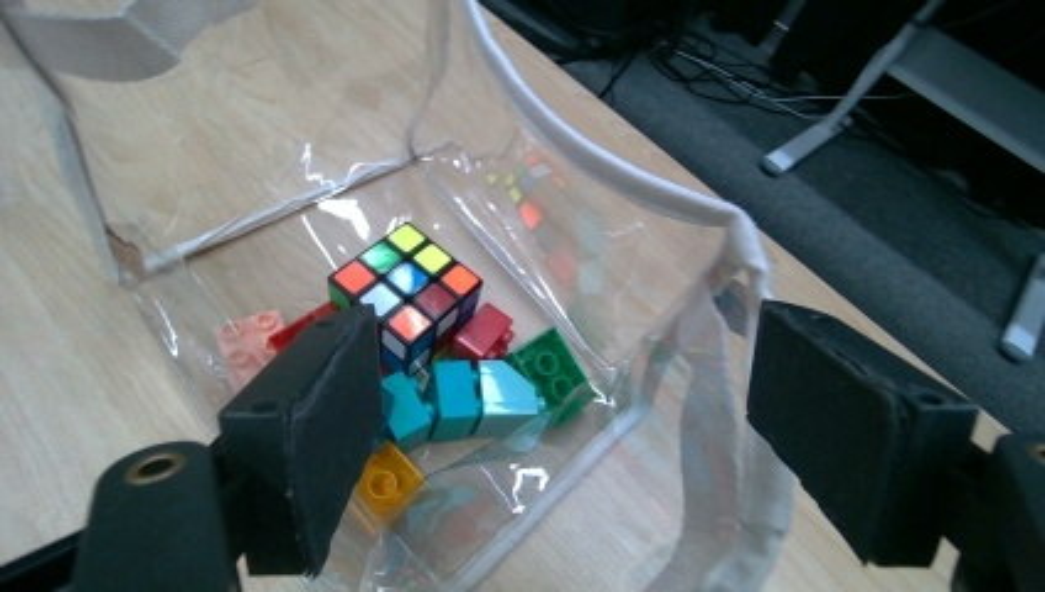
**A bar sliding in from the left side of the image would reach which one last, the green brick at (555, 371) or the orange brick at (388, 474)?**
the green brick

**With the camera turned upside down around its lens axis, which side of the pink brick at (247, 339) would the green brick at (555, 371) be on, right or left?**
left

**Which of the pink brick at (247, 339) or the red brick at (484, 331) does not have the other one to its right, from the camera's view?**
the red brick

